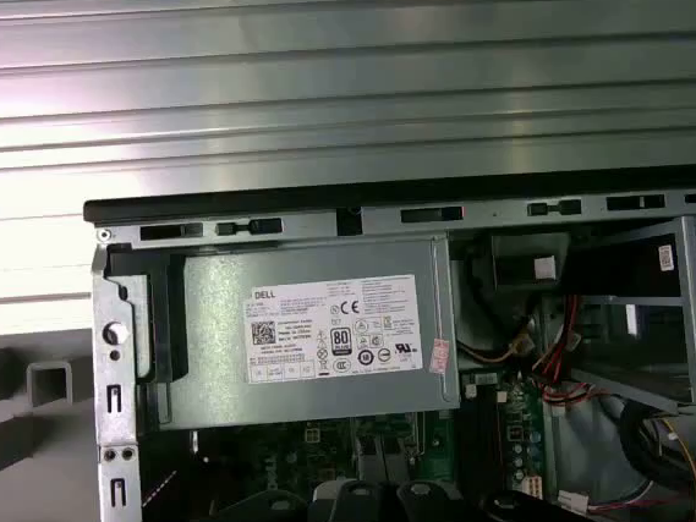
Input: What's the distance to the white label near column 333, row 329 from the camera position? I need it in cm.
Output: About 21.5 cm
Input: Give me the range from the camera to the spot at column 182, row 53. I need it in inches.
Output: About 15.3 in
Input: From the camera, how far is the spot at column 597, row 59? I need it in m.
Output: About 0.392 m
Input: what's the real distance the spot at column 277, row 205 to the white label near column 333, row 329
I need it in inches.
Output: About 2.3 in
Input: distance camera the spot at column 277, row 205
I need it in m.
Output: About 0.208 m
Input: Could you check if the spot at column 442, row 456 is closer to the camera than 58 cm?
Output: Yes
